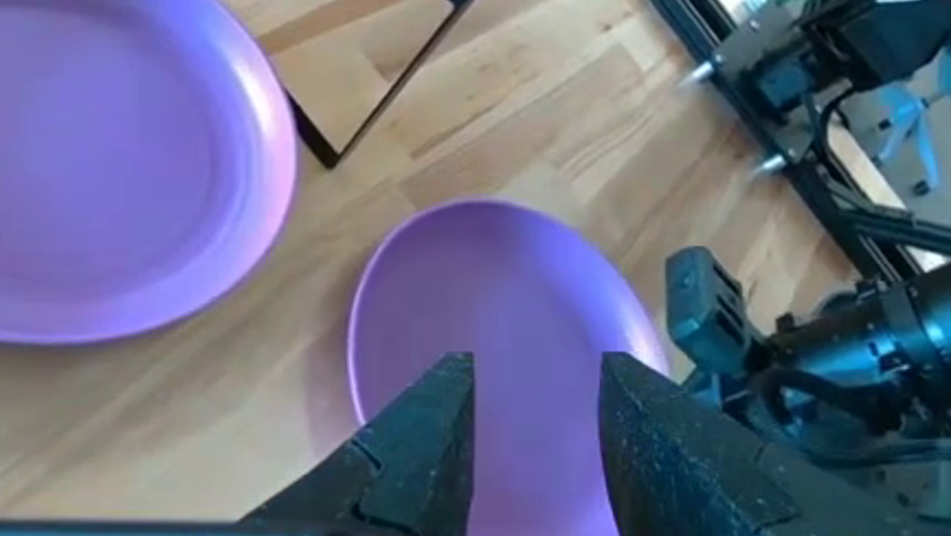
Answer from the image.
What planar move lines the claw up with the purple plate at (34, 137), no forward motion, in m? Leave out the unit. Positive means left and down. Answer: (0.198, -0.003)
